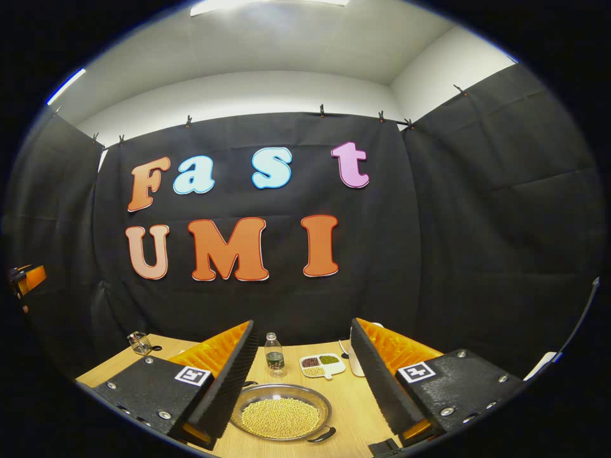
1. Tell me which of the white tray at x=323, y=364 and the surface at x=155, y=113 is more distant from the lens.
The surface at x=155, y=113
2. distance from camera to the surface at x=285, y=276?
About 84.7 centimeters
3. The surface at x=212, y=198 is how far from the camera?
About 84.9 centimeters
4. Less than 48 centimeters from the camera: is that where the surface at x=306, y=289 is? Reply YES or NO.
NO
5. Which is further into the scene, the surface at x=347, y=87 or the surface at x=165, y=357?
The surface at x=347, y=87
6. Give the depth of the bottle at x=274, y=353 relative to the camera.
About 49.9 centimeters
